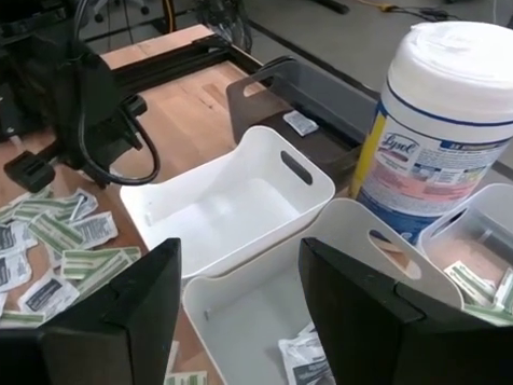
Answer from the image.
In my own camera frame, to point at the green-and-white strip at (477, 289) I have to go down.
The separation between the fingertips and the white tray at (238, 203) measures 33 cm.
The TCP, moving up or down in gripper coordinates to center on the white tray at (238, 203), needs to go 12 cm down.
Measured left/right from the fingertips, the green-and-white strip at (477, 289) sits 25 cm right.
